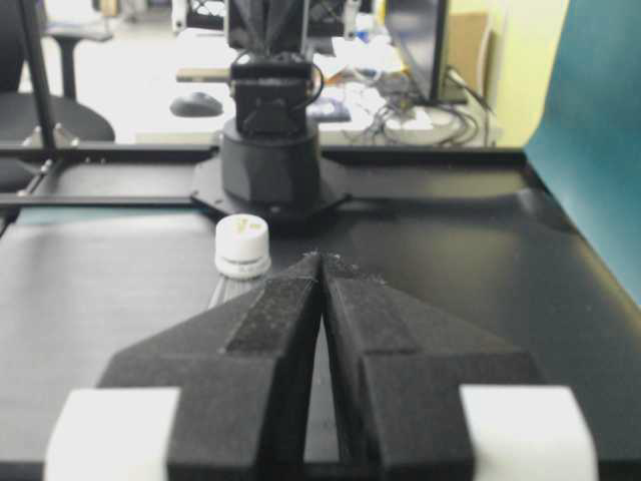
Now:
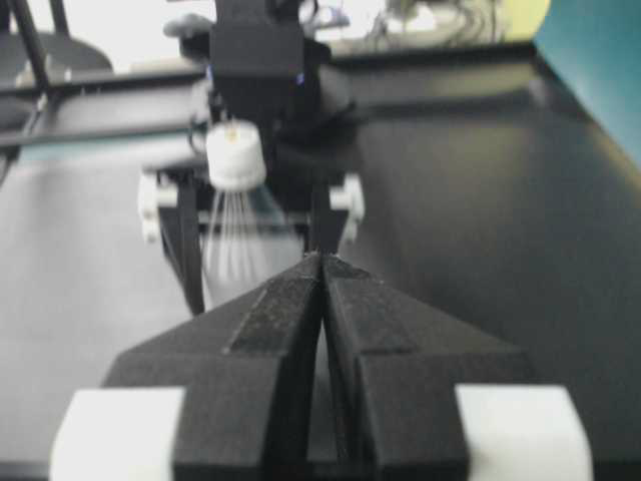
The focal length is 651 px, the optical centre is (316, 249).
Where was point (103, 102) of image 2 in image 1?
[106, 172]
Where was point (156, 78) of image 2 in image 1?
[161, 153]
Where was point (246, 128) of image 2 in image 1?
[255, 223]
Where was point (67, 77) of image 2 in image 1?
[74, 144]
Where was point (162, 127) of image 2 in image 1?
[162, 202]
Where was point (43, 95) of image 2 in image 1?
[48, 159]
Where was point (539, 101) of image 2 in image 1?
[527, 210]
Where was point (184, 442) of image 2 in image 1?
on the gripper
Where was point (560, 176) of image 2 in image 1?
[544, 284]
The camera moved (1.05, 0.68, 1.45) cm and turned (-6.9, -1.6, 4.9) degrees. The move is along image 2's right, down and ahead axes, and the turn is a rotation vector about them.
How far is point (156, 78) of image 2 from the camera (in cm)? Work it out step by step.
Same point in image 1: (161, 153)
Lens distortion: small
With the camera's turn undone = (161, 153) rotated by (6.9, 1.6, -4.9) degrees = (165, 85)
Parallax in x = 165 - 156 = 9 px, too small to triangulate
Depth by eye: about 95.5 cm
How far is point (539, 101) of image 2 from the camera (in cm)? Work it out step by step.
Same point in image 1: (527, 210)
Lens distortion: small
With the camera's turn undone = (527, 210) rotated by (6.9, 1.6, -4.9) degrees = (543, 110)
Parallax in y = 110 - 101 = 9 px, too small to triangulate
Depth by eye: about 81.2 cm
